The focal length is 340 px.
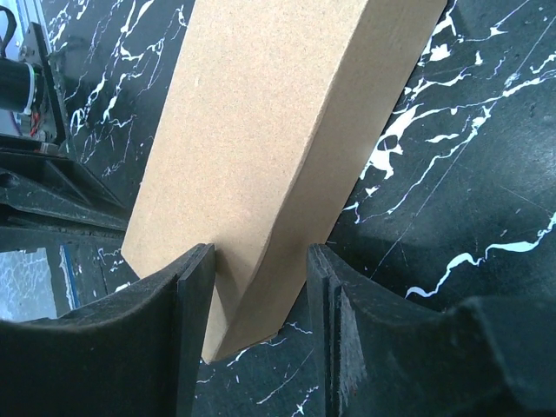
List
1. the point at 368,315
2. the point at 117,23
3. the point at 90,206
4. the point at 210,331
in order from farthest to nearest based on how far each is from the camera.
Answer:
the point at 117,23 → the point at 90,206 → the point at 210,331 → the point at 368,315

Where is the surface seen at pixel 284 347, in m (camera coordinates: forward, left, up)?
(0.189, -0.003, -0.075)

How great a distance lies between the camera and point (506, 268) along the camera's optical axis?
12.6 cm

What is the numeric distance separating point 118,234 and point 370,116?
0.551ft

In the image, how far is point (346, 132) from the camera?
136 mm

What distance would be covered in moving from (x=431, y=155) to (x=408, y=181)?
0.046 feet

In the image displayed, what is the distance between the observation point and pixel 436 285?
0.141 metres

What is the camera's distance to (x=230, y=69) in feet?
0.472

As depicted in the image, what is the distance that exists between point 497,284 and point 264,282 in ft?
0.298

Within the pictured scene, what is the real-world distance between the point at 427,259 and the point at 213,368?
158mm

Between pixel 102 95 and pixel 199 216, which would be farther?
pixel 102 95

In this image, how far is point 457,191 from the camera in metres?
0.137

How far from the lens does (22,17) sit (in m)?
0.489

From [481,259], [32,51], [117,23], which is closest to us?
[481,259]

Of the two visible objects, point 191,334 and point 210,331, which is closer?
point 191,334

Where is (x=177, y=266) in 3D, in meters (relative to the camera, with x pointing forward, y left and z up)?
(0.112, 0.033, -0.018)

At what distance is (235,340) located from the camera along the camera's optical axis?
15.6 centimetres

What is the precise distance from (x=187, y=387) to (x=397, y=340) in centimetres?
7.8

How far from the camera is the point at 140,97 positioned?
28.7cm

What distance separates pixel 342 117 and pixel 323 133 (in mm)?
11

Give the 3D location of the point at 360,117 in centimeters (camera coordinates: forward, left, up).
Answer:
(13.8, -3.3, 3.8)

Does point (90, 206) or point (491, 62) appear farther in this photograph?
point (90, 206)

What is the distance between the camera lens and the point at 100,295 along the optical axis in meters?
0.330
